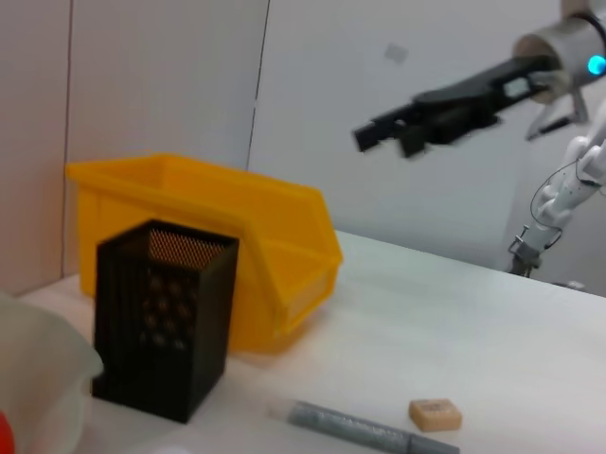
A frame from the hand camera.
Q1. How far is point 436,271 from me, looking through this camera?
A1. 0.754 m.

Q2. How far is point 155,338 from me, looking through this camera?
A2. 0.370 m.

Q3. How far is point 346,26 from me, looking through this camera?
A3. 0.832 m.

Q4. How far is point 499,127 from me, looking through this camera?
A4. 0.798 m.

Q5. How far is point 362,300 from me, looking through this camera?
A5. 0.625 m.

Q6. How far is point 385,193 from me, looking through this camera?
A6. 0.869 m.

